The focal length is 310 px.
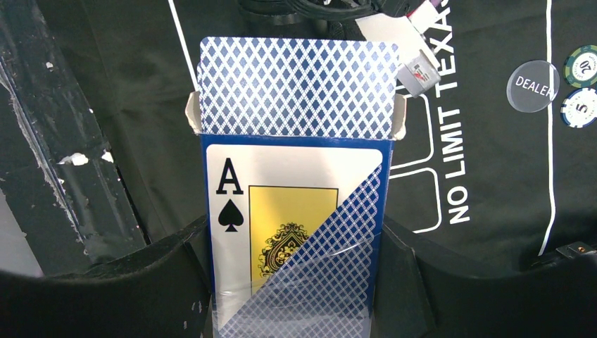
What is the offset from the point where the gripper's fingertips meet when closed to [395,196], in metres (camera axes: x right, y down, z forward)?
(0.105, 0.007, 0.178)

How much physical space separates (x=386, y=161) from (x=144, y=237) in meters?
0.313

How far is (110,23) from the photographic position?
0.902ft

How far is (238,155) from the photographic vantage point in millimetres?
103

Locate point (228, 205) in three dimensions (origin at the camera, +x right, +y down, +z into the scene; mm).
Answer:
(-25, 12, 108)

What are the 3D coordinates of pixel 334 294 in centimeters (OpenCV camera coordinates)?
(1.3, 4.7, 11.6)

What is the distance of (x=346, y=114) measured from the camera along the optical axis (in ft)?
0.327

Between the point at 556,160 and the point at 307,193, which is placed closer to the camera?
the point at 307,193

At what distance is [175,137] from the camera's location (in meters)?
0.303

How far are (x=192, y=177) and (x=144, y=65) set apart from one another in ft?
0.378

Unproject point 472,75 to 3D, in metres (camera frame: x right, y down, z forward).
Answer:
(0.172, -0.095, 0.299)

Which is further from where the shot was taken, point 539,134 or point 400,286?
point 539,134

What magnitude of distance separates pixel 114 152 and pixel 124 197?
0.049m

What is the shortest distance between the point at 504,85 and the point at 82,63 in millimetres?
410

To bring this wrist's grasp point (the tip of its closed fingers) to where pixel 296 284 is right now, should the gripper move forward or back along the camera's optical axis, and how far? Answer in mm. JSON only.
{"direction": "back", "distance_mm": 34}

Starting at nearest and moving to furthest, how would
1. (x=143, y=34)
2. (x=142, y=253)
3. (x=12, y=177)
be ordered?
(x=142, y=253) → (x=143, y=34) → (x=12, y=177)

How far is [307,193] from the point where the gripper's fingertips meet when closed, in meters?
0.045

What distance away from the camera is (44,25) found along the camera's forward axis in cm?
27.5

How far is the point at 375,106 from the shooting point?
0.099m

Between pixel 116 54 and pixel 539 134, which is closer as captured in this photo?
pixel 116 54

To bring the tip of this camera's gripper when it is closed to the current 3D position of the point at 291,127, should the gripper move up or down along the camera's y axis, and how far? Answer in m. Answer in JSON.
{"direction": "up", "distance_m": 0.034}

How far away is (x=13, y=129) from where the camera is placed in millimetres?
294

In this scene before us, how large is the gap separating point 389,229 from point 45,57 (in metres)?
0.344

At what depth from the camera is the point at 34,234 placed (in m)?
0.321

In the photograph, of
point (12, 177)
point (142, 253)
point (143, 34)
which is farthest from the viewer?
point (12, 177)

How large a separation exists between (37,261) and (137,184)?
0.146m

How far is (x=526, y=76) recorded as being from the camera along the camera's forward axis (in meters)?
0.300
